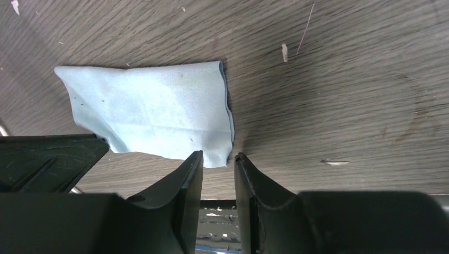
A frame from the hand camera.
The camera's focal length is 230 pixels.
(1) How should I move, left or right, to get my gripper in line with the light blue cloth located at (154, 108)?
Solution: left
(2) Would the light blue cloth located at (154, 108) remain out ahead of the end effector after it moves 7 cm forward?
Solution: no
